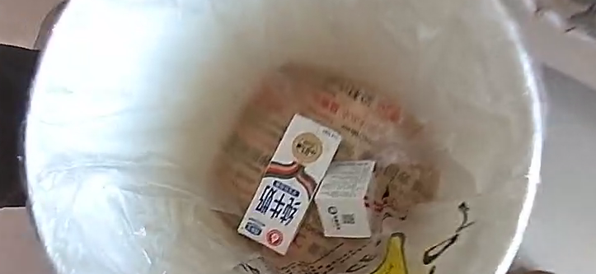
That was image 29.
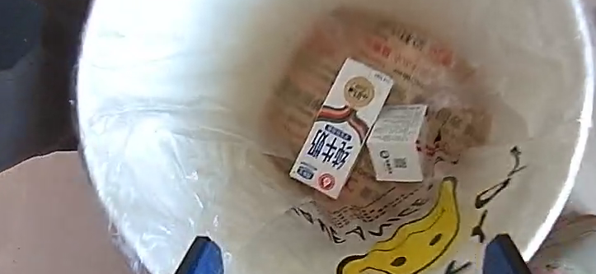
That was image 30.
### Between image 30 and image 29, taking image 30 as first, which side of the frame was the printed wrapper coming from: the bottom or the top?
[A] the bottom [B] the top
B

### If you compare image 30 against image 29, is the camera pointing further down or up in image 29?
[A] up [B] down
A

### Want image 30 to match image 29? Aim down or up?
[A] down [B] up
B

